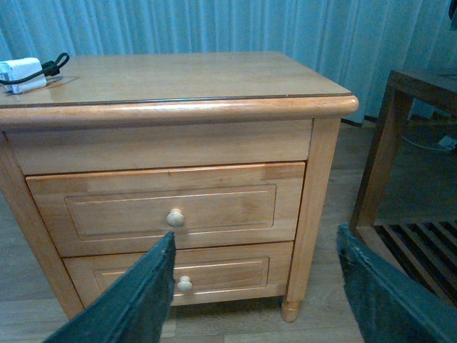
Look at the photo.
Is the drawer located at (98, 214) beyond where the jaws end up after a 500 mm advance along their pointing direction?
No

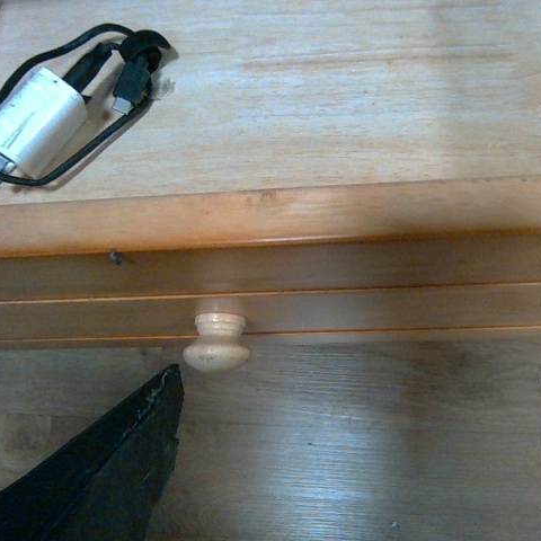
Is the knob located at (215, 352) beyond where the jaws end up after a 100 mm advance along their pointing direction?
No

